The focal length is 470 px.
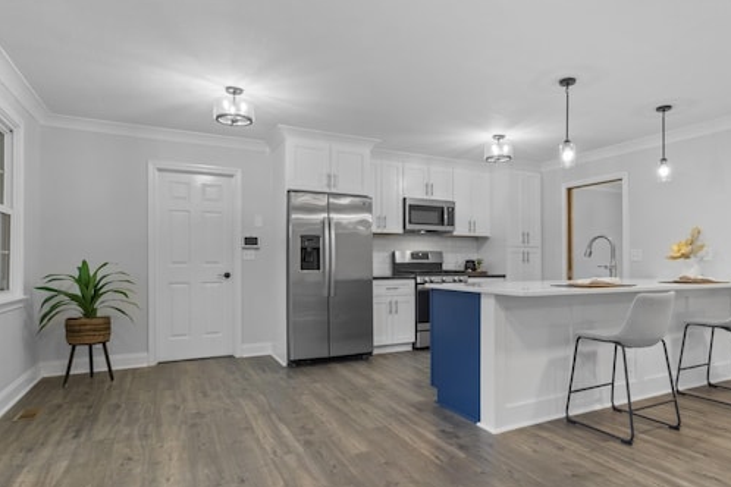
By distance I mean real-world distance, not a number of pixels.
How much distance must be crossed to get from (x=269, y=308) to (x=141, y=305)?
1223 millimetres

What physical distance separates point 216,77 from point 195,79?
0.56 feet

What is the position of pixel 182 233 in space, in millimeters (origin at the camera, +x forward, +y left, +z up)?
(4939, 1842, 96)

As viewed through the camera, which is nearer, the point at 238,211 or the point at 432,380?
the point at 432,380

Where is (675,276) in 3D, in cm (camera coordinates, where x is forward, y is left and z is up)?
(449, -310, -33)

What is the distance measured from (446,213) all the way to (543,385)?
3128mm

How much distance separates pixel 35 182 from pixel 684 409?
5.48 m

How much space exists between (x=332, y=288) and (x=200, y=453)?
7.93 ft

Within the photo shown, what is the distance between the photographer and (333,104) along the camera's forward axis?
396cm

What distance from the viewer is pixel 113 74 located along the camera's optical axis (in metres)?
3.40

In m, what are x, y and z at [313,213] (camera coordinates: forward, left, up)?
(4.82, 0.52, 0.30)

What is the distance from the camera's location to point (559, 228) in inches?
230

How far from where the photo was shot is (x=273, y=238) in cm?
516

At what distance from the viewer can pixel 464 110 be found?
405 centimetres

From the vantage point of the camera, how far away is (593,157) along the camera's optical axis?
5376mm

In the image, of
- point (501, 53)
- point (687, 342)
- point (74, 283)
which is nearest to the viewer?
point (501, 53)

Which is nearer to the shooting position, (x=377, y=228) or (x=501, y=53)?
(x=501, y=53)

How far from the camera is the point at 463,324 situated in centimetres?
309

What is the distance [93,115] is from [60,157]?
1.66ft

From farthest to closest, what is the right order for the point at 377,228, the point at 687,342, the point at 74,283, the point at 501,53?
the point at 377,228
the point at 74,283
the point at 687,342
the point at 501,53

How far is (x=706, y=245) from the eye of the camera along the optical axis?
165 inches

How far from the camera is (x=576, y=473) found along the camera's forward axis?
2223mm
